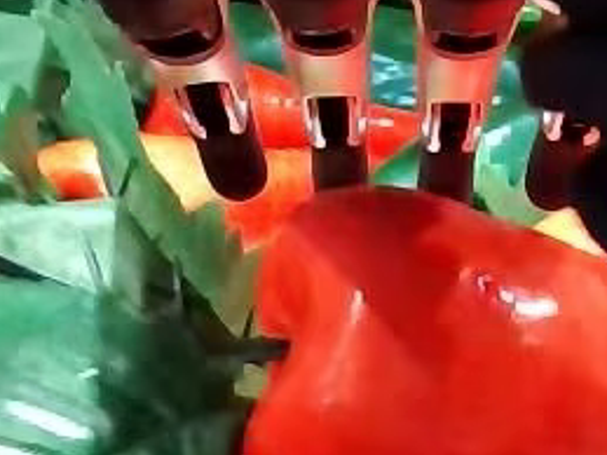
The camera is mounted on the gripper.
The camera sees point (230, 259) at a depth of 0.150 metres.
Along the camera's viewing axis, point (94, 357) is 0.124 metres out.
The z-distance from the camera to point (326, 113) is 0.156 metres.
